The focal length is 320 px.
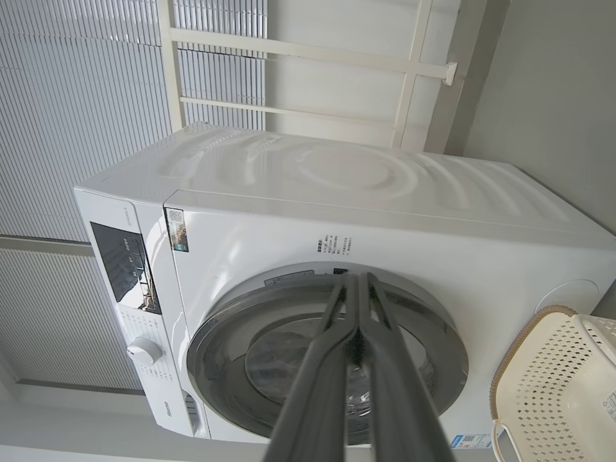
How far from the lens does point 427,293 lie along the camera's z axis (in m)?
0.445

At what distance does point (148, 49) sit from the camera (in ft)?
3.529

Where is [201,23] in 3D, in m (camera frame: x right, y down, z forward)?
(-0.353, -0.691, 1.066)

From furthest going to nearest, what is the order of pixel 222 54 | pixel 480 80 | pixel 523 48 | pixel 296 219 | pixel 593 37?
pixel 222 54, pixel 480 80, pixel 523 48, pixel 593 37, pixel 296 219

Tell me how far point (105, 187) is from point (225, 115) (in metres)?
0.836

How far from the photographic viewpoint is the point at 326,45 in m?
1.066

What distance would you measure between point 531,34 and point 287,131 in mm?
826

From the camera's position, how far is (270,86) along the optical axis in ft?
3.745

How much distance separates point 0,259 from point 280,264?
1.767 metres

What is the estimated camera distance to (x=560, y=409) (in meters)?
0.501

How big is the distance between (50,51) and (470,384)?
1570 mm

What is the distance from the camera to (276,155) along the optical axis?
24.35 inches

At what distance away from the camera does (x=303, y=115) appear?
118.6 cm

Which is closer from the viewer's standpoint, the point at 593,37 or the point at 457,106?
the point at 593,37

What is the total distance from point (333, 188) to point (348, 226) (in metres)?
0.107

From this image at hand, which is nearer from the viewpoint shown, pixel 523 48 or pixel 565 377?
pixel 565 377

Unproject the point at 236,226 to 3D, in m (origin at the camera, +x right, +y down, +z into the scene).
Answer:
(-0.094, -0.006, 0.430)

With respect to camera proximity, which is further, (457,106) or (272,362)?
(457,106)

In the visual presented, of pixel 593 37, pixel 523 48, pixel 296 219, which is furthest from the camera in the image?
pixel 523 48

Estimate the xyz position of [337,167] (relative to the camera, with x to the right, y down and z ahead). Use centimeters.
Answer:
(5.5, -12.1, 59.1)

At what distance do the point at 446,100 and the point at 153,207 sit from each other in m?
1.003

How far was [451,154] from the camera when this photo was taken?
3.390 ft

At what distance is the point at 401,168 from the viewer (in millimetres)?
618
